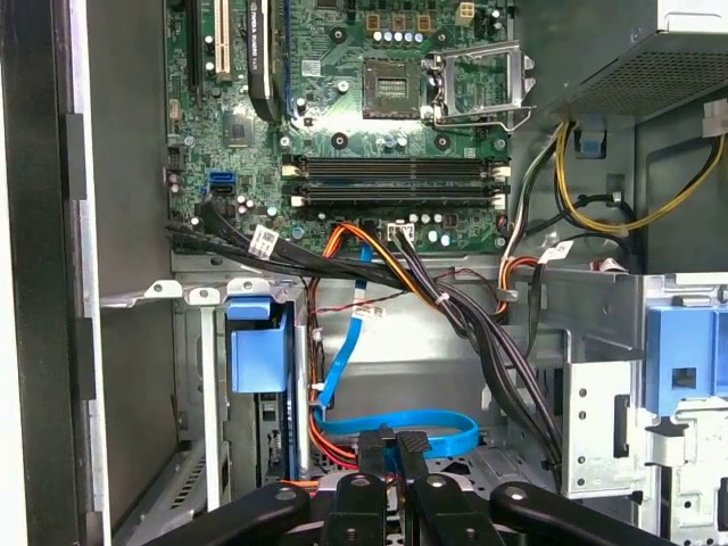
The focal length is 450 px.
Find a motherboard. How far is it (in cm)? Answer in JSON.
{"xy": [307, 124], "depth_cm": 32.0}
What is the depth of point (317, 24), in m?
0.32
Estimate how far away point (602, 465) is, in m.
0.20
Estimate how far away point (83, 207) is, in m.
0.17
